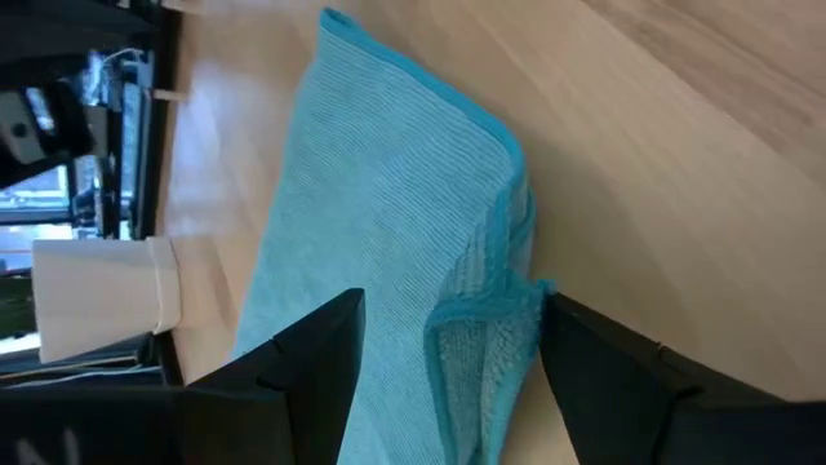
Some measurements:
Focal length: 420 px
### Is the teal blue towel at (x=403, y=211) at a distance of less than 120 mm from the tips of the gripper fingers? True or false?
True

